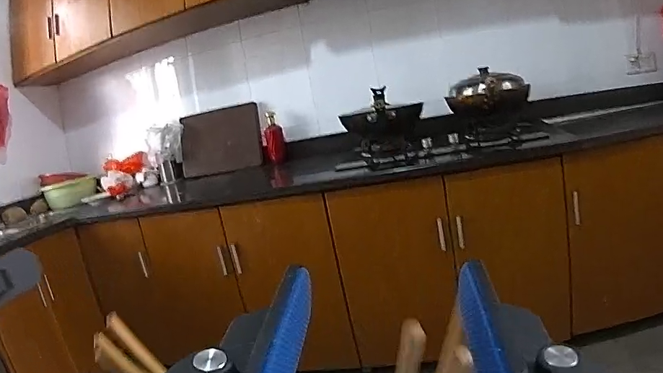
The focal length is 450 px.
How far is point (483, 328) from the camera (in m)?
0.100
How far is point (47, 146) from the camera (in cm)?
192.7
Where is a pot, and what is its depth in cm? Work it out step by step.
Location: (496, 94)
Edges: (451, 87), (526, 100)
Apparent span = √((526 − 451)² + (100 − 87)²) = 76 px
Physical span ≈ 26.5 cm
Distance from the camera = focal length × physical span ÷ apparent span = 450 × 26.5 ÷ 76 = 156.9 cm
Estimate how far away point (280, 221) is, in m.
1.393
